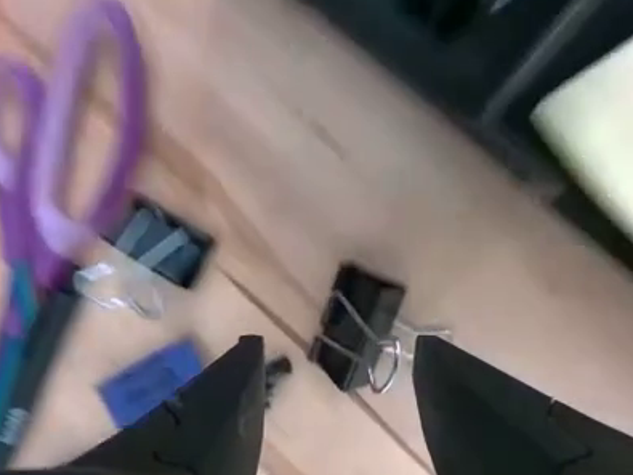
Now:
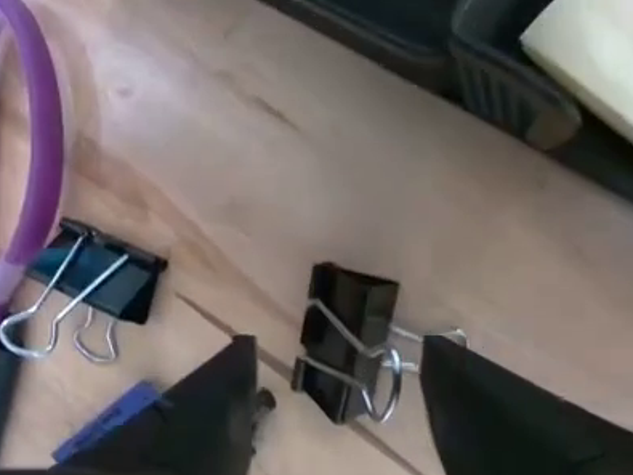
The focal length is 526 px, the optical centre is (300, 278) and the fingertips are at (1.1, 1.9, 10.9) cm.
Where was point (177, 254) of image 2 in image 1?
[225, 236]
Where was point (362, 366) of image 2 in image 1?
[369, 348]
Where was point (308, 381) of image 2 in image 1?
[322, 355]
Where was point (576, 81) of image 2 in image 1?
[571, 155]
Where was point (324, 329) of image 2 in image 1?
[341, 315]
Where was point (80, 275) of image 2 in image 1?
[141, 241]
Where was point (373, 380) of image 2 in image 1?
[375, 360]
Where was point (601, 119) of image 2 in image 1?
[583, 190]
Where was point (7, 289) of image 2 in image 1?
[76, 245]
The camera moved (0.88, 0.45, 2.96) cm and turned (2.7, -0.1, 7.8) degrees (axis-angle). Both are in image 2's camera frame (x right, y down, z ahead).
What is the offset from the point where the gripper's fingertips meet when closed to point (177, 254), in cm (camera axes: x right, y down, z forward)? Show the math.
In image 1: (225, 236)
Lens distortion: small
Corrected for the turn = (225, 236) rotated by (-2.7, 0.1, -7.8) degrees = (223, 271)
Shift in x = 223 − 177 = 46 px
Pixels from centre = 223 − 300 = -77 px
Depth = (focal length × move right − pixels from centre × move ahead) / shift = (526 × 0.88 − (-77) × 2.96) / 46 = (462.88 − (-227.92)) / 46 = 690.8 / 46 = 15.0 cm
Right of the camera = (x − centre x) × depth / focal length = (177 − 300) × 15.0 / 526 = -3.5 cm
Down from the camera = (y − centre y) × depth / focal length = (254 − 278) × 15.0 / 526 = -0.7 cm
From the fingertips = (right, down, depth) − fingertips = (-3.5, -0.7, 15.0) − (1.1, 1.9, 10.9) = (-4.6, -2.6, 4.1) cm
Between the fingers? no
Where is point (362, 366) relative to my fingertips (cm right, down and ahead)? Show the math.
In image 1: (369, 348)
Lens distortion: small
Corrected for the turn = (369, 348) rotated by (-2.7, 0.1, -7.8) degrees = (381, 363)
Shift in x = 381 − 362 = 19 px
Pixels from centre = 381 − 300 = 81 px
Depth = (focal length × move right − pixels from centre × move ahead) / shift = (526 × 0.88 − 81 × 2.96) / 19 = (462.88 − 239.76) / 19 = 223.12 / 19 = 11.7 cm
Right of the camera = (x − centre x) × depth / focal length = (362 − 300) × 11.7 / 526 = 1.4 cm
Down from the camera = (y − centre y) × depth / focal length = (366 − 278) × 11.7 / 526 = 2.0 cm
From the fingertips = (right, down, depth) − fingertips = (1.4, 2.0, 11.7) − (1.1, 1.9, 10.9) = (0.3, 0.1, 0.8) cm
Between the fingers? maybe
